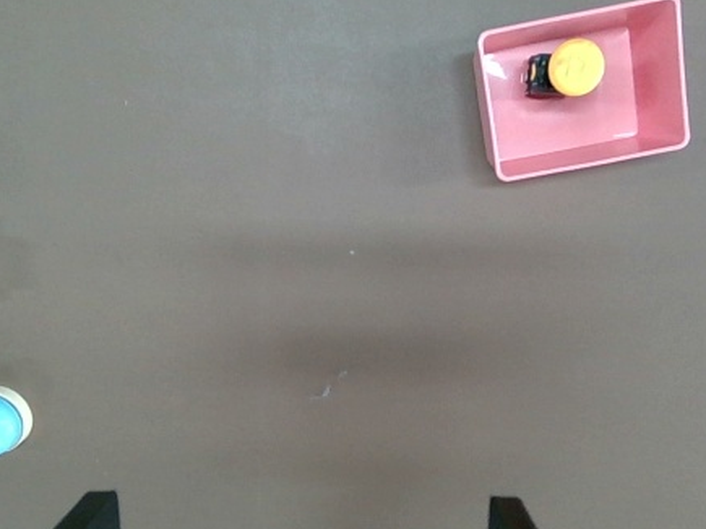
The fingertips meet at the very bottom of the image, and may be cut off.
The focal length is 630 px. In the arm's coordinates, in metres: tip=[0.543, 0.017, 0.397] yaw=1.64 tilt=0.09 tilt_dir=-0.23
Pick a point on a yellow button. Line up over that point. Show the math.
Yellow button: pixel (576, 62)
Going straight down, the gripper lands at: (346, 259)
Offset right in the picture ≈ 0.166 m
Offset up in the picture ≈ 0.153 m
Picture right, in the arm's axes = (cos(yaw), sin(yaw)) = (cos(1.64), sin(1.64)) = (-0.069, 0.998)
Picture up, in the arm's axes = (-sin(yaw), cos(yaw)) = (-0.998, -0.069)
Move = offset right × picture right + offset up × picture up = 0.166 × (-0.069, 0.998) + 0.153 × (-0.998, -0.069) = (-0.164, 0.155) m
Goal = tip + move = (0.543, 0.017) + (-0.164, 0.155) = (0.379, 0.172) m
Length of the move = √((-0.164)² + 0.155²) = 0.226 m
Lined up before moving (within 0.02 m)? 0.226 ≥ 0.02, so no
